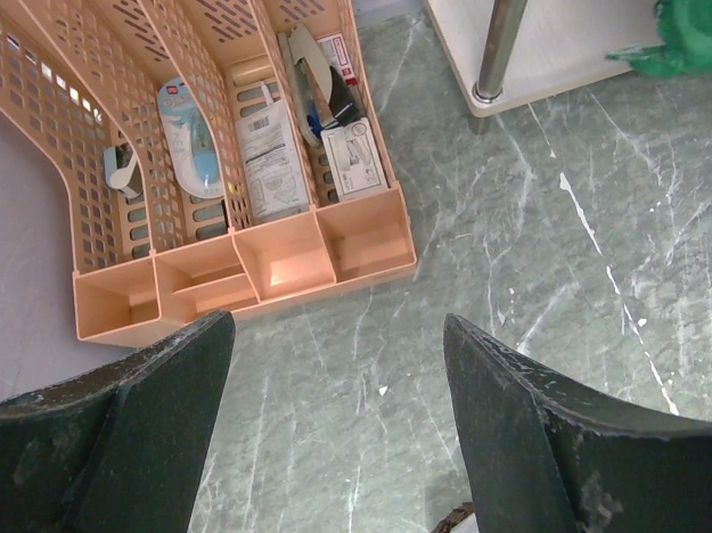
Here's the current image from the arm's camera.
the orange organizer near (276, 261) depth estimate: 47.5 cm.
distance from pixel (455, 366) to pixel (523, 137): 44.5 cm.
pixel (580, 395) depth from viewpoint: 8.1 cm.
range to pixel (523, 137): 50.7 cm.
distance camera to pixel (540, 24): 46.8 cm.
